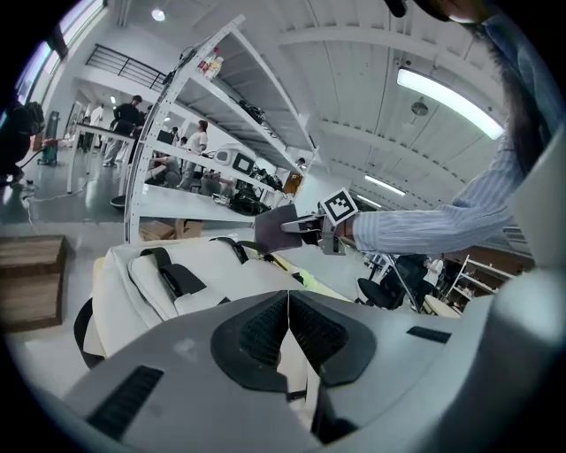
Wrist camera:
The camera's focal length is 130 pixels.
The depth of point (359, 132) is 2.2 m.
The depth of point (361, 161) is 3.4 m.
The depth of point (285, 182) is 2.4 m.
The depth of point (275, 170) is 2.3 m.
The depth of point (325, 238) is 0.3 m.
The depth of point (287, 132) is 1.7 m.
